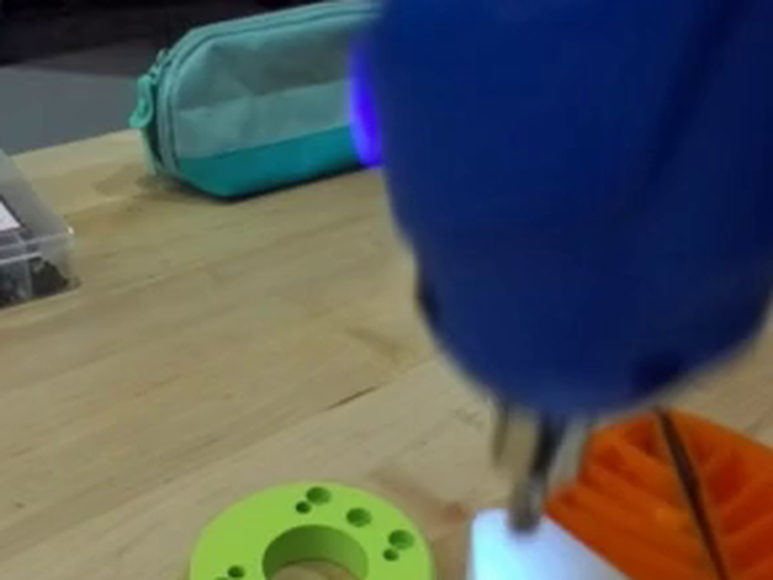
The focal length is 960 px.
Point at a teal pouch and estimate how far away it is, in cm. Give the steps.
Location: (250, 99)
Edge pixels: (243, 16), (278, 187)
Apparent size = √((278 - 243)² + (187 - 16)²) = 175 px
True size ≈ 10.1 cm
Distance = focal length · true size / apparent size = 960 · 10.1 / 175 = 55.4 cm
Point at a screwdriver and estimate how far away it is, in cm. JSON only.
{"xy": [631, 154], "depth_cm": 7.4}
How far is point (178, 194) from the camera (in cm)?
59.4
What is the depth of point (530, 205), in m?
0.08
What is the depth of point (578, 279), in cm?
8.4
